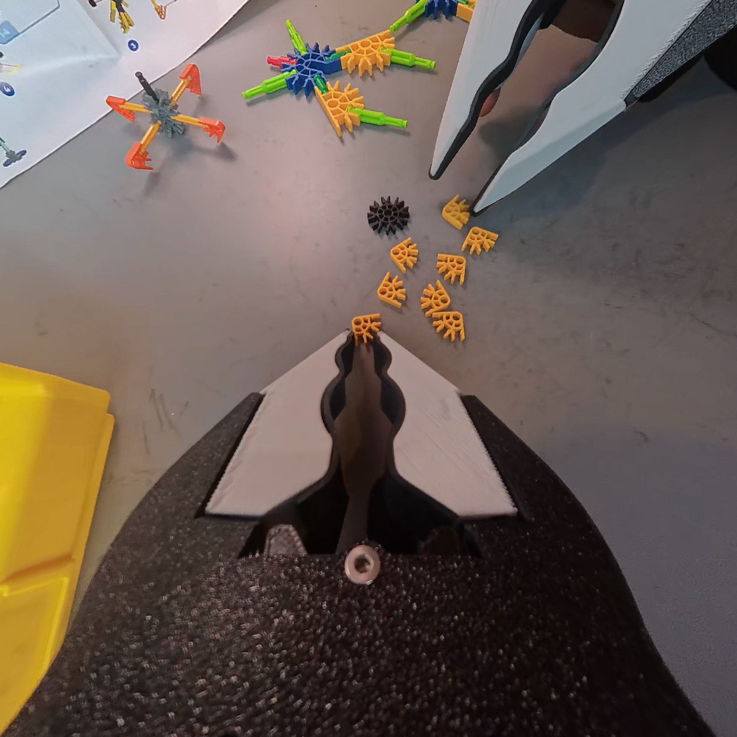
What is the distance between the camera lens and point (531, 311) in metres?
0.15

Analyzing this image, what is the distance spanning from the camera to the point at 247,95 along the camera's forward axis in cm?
19.8

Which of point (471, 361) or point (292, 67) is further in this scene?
point (292, 67)

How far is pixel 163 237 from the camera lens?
0.587 feet

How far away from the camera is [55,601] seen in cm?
10.7

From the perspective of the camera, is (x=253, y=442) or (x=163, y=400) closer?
(x=253, y=442)

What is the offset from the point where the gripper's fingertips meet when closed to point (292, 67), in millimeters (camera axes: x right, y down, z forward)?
(-49, -179, 46)

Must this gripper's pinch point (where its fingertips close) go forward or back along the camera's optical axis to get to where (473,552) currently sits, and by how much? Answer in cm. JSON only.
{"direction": "back", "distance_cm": 9.2}

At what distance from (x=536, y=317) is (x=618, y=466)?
0.247ft

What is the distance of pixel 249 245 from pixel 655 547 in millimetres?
237

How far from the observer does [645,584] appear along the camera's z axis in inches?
4.83

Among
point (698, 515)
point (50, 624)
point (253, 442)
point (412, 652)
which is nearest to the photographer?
point (412, 652)

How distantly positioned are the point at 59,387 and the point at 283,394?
82mm

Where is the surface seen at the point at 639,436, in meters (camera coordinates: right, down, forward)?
(0.121, 0.030, 0.138)

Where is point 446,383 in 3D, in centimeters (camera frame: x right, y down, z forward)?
(2.6, 0.5, 10.2)

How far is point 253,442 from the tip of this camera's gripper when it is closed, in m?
0.09

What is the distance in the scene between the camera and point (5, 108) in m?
0.20

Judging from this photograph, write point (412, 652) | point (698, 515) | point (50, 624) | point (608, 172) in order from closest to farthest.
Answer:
point (412, 652) < point (50, 624) < point (698, 515) < point (608, 172)

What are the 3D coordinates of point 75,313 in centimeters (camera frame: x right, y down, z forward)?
(-16.0, -3.0, 16.9)

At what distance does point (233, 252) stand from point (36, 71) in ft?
0.63

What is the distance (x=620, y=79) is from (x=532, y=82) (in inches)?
3.93

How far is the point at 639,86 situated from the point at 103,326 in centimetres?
26.3

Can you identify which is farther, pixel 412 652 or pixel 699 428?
pixel 699 428

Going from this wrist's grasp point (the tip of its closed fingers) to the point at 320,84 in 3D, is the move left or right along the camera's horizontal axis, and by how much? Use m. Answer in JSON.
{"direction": "left", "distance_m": 0.030}

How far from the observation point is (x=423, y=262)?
0.17 metres

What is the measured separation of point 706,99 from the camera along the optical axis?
17.9cm

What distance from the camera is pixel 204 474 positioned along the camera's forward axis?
7.1 centimetres
